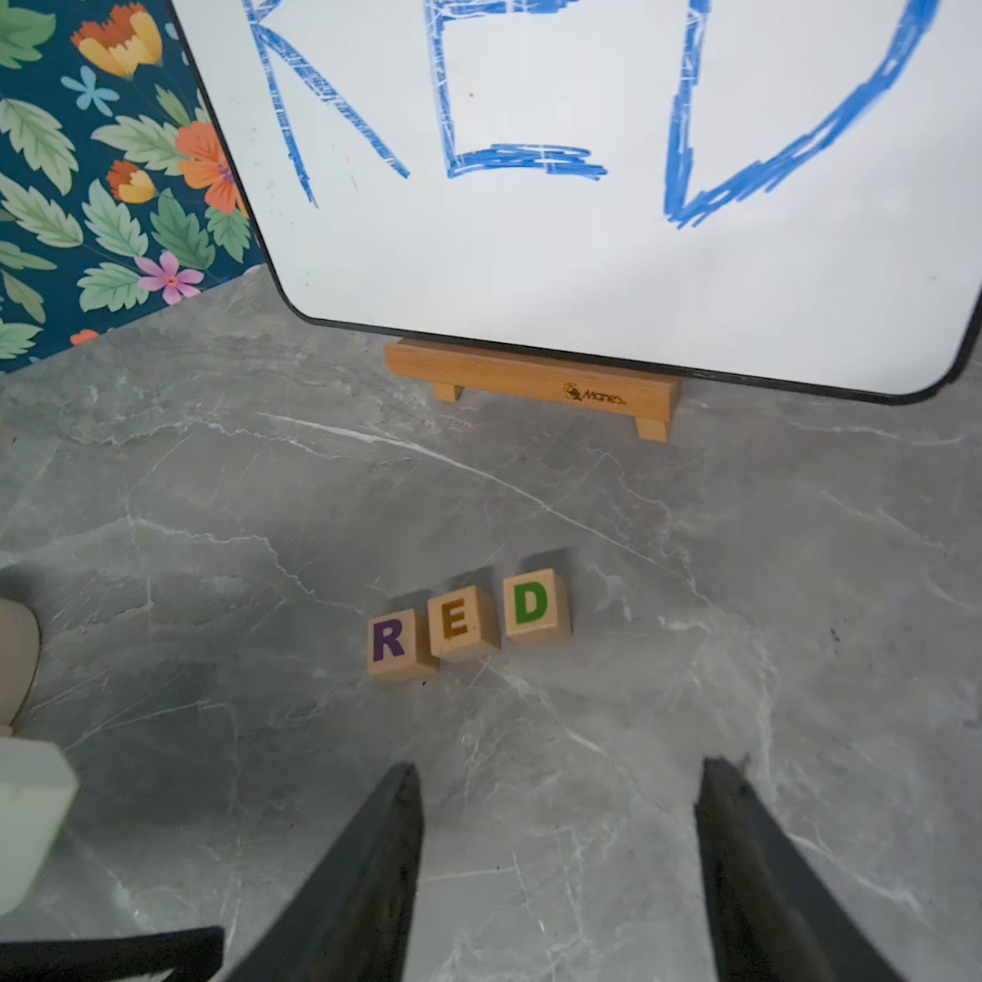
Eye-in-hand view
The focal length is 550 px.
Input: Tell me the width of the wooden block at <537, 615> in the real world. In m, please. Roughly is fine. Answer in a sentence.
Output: A gripper closing on the wooden block at <537, 615> needs an opening of about 0.04 meters.
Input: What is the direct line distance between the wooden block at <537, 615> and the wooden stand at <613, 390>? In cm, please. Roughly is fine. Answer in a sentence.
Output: The Euclidean distance from the wooden block at <537, 615> to the wooden stand at <613, 390> measures 12 centimeters.
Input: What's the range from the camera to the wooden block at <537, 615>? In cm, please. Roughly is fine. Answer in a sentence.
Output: Looking through the camera, the wooden block at <537, 615> is about 29 centimeters away.
